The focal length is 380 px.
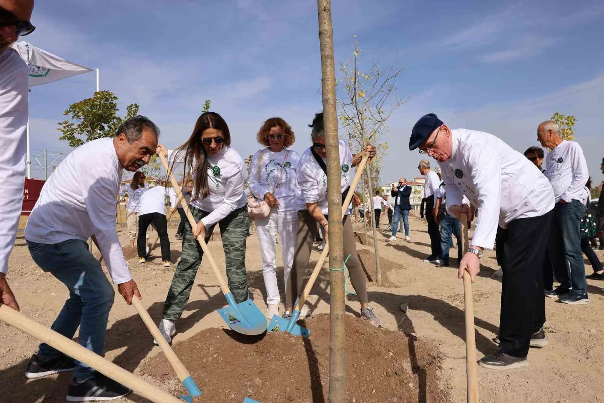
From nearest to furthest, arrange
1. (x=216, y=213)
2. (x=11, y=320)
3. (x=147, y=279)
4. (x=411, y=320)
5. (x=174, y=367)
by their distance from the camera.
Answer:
(x=11, y=320)
(x=174, y=367)
(x=216, y=213)
(x=411, y=320)
(x=147, y=279)

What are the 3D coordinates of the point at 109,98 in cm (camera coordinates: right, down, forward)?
(-739, -395, 1470)

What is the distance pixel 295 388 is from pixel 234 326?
83 cm

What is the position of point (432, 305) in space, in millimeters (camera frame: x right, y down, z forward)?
(1606, 1284, 4723)

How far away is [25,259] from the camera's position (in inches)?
321

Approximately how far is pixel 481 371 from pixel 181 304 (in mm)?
2630

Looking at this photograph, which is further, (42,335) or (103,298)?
(103,298)

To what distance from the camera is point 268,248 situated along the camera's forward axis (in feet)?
14.0

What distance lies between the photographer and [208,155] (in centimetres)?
360

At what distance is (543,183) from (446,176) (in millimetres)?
720

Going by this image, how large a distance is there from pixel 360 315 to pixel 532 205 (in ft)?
6.66

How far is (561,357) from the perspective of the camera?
3164 mm

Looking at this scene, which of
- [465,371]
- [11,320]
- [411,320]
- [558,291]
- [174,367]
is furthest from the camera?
[558,291]

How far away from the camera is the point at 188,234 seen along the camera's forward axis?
11.9ft

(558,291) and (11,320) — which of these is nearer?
(11,320)

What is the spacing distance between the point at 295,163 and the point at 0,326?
3.55 meters

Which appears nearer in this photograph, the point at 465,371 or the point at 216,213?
the point at 465,371

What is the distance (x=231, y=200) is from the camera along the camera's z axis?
352cm

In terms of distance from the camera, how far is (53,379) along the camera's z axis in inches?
114

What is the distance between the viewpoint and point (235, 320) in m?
3.20

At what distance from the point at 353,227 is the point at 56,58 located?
12.2 metres

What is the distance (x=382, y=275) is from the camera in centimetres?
632

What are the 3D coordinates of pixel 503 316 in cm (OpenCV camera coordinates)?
(162, 92, 307)
